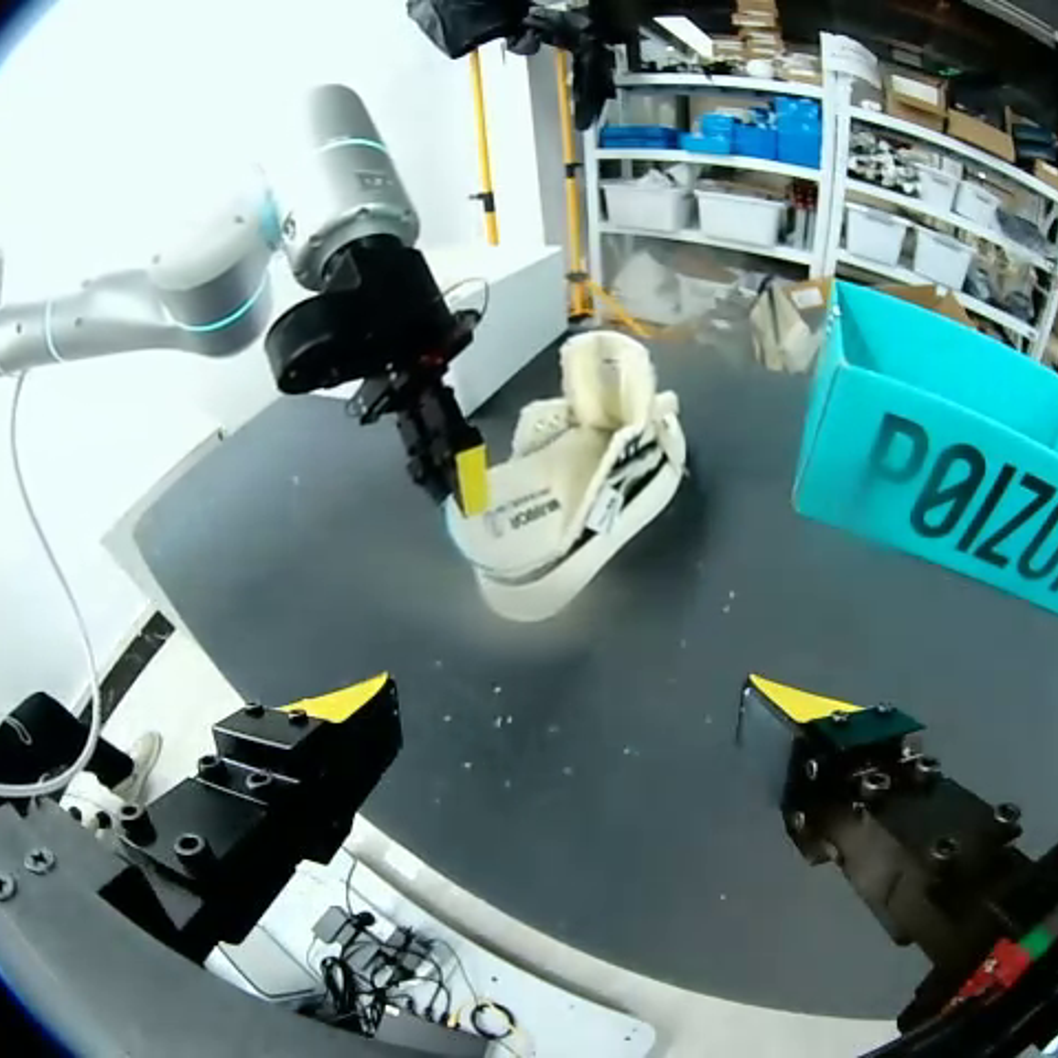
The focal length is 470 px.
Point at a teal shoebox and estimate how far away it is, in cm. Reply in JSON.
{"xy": [951, 450], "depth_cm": 27.1}
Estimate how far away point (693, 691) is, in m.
0.290
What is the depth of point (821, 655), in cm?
29.6
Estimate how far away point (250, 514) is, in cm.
44.6
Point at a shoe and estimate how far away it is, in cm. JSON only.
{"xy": [574, 463], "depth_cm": 36.0}
